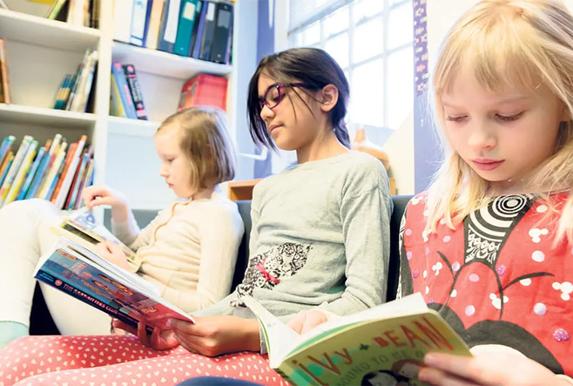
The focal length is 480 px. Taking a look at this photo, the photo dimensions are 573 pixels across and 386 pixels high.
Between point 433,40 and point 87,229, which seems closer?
point 87,229

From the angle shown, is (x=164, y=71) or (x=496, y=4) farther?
(x=164, y=71)

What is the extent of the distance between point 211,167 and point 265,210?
1.02 feet

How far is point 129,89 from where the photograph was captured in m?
2.12

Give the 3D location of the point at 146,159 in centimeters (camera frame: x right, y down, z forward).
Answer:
(-70, -17, 240)

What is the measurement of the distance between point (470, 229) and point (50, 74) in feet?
6.75

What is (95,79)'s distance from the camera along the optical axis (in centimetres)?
201

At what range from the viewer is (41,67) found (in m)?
2.11

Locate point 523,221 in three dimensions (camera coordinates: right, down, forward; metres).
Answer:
(0.30, 0.04, 0.60)

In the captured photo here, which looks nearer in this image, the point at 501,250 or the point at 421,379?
the point at 421,379

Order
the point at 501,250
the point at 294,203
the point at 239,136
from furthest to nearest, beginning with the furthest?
the point at 239,136 > the point at 294,203 > the point at 501,250

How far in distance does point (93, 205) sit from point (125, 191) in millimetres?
1018

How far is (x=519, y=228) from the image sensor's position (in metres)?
0.60

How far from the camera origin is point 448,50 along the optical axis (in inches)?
25.3

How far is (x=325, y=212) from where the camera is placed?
0.90 metres

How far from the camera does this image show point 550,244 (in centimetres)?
57

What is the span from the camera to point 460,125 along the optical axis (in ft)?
2.11

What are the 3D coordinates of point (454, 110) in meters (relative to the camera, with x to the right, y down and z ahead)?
(0.22, -0.11, 0.64)

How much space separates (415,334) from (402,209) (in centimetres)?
52

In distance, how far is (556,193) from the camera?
2.00 feet

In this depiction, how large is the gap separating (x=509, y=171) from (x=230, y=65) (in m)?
1.88

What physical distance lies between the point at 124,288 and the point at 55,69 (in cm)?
177

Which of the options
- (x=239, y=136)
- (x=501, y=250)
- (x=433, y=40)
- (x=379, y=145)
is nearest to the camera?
(x=501, y=250)
